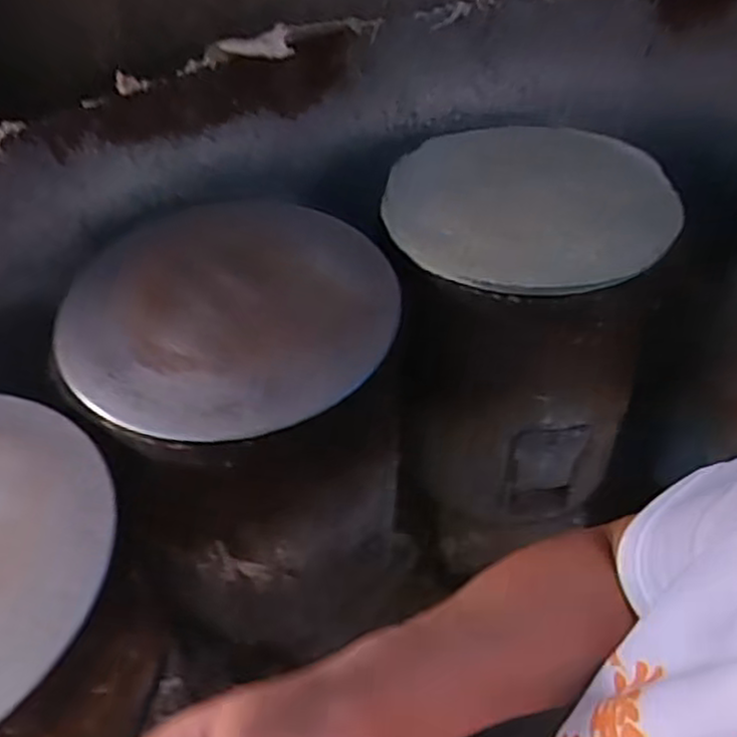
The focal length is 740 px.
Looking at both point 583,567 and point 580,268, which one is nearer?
point 583,567

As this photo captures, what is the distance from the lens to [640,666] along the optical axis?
1.124 ft

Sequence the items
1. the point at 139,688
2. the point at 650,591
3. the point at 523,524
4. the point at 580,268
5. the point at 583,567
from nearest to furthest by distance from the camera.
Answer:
the point at 650,591, the point at 583,567, the point at 139,688, the point at 580,268, the point at 523,524

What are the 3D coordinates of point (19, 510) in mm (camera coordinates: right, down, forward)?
(-312, 127, 658)

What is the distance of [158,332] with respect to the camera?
797 millimetres

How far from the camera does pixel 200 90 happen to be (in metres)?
0.98

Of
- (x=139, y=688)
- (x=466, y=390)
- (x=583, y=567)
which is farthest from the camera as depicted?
(x=466, y=390)

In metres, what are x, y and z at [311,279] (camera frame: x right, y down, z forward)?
(-0.067, -0.106, 0.877)

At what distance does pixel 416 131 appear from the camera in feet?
3.88

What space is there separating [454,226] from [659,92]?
52.5 centimetres

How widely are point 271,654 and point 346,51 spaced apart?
890 millimetres

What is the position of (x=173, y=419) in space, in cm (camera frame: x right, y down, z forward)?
(-19.3, 5.0, 72.9)

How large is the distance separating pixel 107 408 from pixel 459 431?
0.49 metres

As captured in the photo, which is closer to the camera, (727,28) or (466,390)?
(466,390)

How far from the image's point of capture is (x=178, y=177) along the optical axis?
1.06m

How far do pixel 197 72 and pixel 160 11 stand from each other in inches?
24.27

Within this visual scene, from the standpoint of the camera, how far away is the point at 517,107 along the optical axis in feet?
3.94

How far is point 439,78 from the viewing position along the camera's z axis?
1.13 metres

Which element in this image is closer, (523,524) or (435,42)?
(435,42)

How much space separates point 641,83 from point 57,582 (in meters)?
1.11

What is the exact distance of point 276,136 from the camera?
3.589ft

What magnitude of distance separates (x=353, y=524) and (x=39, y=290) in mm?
544

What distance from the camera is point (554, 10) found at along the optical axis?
1102 mm
